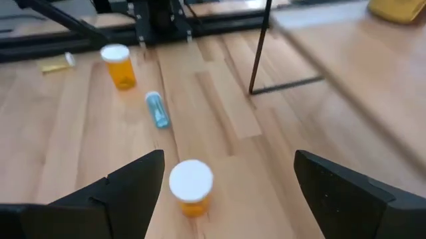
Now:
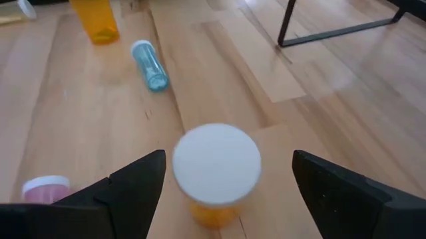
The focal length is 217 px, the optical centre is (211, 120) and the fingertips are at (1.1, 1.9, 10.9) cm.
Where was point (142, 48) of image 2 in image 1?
[153, 98]
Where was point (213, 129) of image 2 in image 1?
[192, 163]
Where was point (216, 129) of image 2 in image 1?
[193, 163]
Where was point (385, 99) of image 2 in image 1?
[315, 139]
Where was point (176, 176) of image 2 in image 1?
[171, 187]
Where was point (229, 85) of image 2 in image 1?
[210, 125]
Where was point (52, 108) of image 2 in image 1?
[92, 137]
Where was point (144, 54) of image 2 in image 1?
[154, 101]
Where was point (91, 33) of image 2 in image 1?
[116, 82]
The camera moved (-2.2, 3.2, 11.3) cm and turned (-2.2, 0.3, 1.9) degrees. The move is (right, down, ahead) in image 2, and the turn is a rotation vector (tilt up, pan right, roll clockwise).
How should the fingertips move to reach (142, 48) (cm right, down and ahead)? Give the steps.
Match in image 1: (153, 98)
Lens distortion: small
Without the rotation = (153, 98) rotated by (2.2, -0.3, -1.9) degrees = (151, 91)
Shift in y = 91 - 48 = 43 px
Pixels from centre = 91 - 120 = -29 px
Depth = (focal length · move down - pixels from centre · move ahead) / shift = (217 · 3.2 - (-29) · 11.3) / 43 = (694.4 - (-327.7)) / 43 = 1022.1 / 43 = 23.8 cm
Right of the camera ≈ -7.6 cm
Down from the camera ≈ -8.0 cm
From the fingertips = (right, down, depth) - fingertips = (-7.6, -8.0, 23.8) - (1.1, 1.9, 10.9) = (-8.7, -9.9, 12.9) cm
Between the fingers? no
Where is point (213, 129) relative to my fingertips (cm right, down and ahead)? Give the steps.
Match in image 1: (192, 163)
Lens distortion: small
Without the rotation = (192, 163) rotated by (2.2, -0.3, -1.9) degrees = (192, 155)
Shift in y = 155 - 129 = 26 px
Pixels from centre = 155 - 120 = 35 px
Depth = (focal length · move down - pixels from centre · move ahead) / shift = (217 · 3.2 - 35 · 11.3) / 26 = (694.4 - 395.5) / 26 = 298.9 / 26 = 11.5 cm
Right of the camera = (x - centre x) · depth / focal length = (213 - 211) · 11.5 / 217 = 0.1 cm
Down from the camera = (y - centre y) · depth / focal length = (129 - 120) · 11.5 / 217 = 0.5 cm
From the fingertips = (right, down, depth) - fingertips = (0.1, 0.5, 11.5) - (1.1, 1.9, 10.9) = (-1.0, -1.4, 0.6) cm
Between the fingers? maybe
